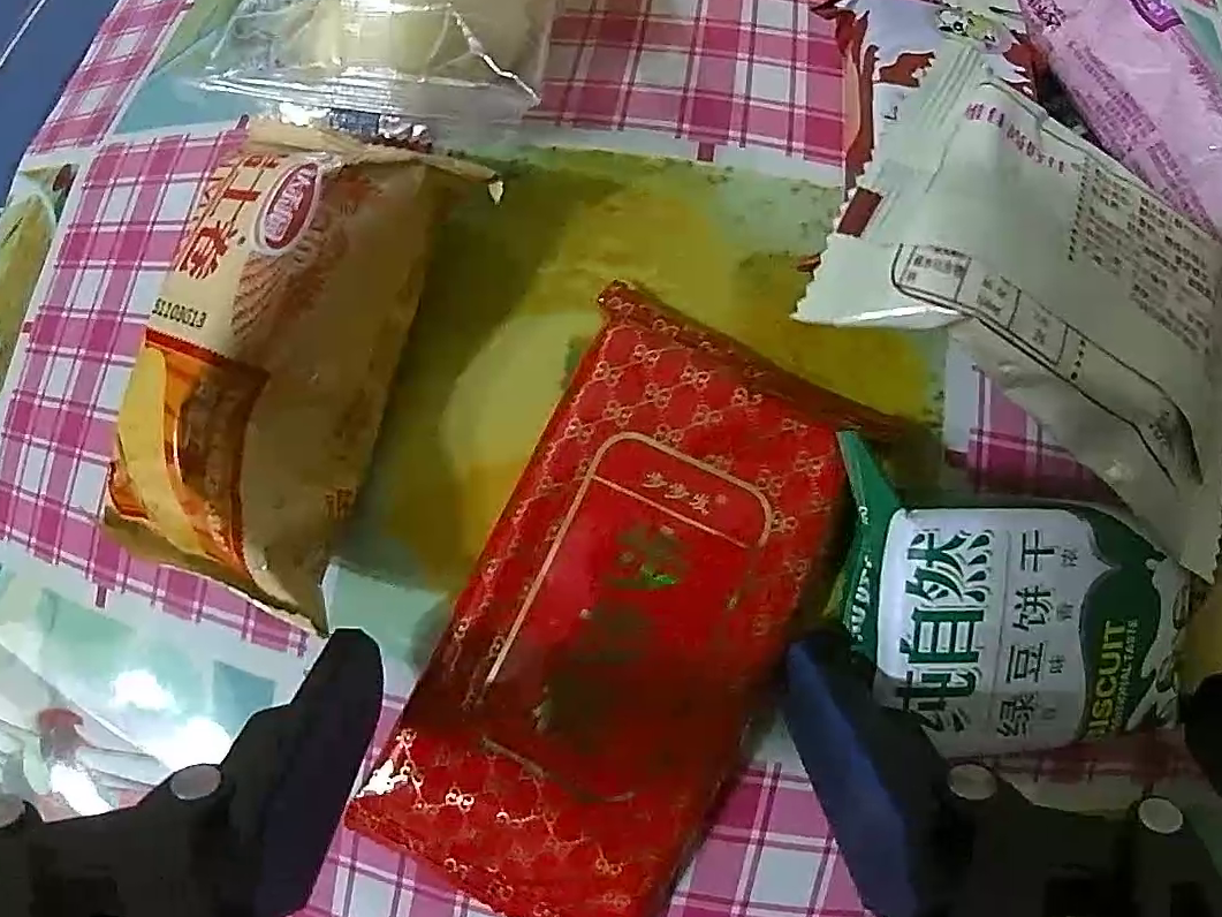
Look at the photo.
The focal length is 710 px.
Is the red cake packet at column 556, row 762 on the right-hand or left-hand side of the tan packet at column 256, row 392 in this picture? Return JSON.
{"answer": "right"}
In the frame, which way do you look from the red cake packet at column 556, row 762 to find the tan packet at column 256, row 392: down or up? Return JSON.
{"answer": "up"}
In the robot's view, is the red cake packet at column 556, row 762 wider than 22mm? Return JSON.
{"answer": true}
